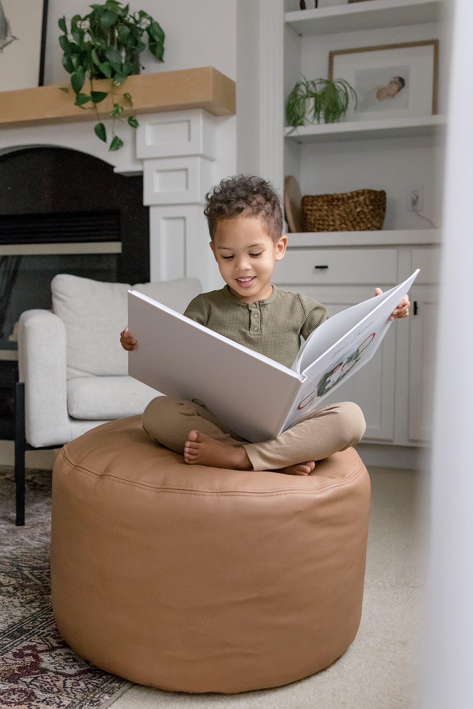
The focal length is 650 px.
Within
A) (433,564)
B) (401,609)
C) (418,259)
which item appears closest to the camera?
(433,564)

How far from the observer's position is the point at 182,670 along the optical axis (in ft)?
3.36

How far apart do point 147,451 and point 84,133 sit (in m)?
1.95

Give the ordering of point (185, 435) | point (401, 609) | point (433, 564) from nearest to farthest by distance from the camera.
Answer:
1. point (433, 564)
2. point (185, 435)
3. point (401, 609)

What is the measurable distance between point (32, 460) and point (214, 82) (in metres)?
1.62

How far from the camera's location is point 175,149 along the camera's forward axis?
2547 millimetres

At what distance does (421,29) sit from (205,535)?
2466 millimetres

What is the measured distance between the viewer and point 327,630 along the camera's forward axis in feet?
3.57

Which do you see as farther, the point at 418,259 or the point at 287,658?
the point at 418,259

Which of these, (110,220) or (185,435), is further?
(110,220)

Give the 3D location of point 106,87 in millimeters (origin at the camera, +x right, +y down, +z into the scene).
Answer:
(-511, -1048, 2549)

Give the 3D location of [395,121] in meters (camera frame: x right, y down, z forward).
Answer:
(0.62, -0.91, 2.54)

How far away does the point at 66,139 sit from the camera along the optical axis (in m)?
2.76

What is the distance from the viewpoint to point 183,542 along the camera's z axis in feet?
3.27

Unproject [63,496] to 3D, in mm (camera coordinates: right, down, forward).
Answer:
(-305, 250, 1146)

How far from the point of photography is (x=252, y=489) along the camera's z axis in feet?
3.34

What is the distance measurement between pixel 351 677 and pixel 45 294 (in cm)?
229

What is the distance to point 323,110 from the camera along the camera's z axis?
8.82 feet

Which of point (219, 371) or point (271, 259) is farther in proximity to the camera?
point (271, 259)

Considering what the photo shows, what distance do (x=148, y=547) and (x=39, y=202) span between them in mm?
2256

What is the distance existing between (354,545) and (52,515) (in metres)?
0.54

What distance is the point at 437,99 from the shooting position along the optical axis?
8.96 ft

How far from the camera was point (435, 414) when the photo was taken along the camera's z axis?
51 cm
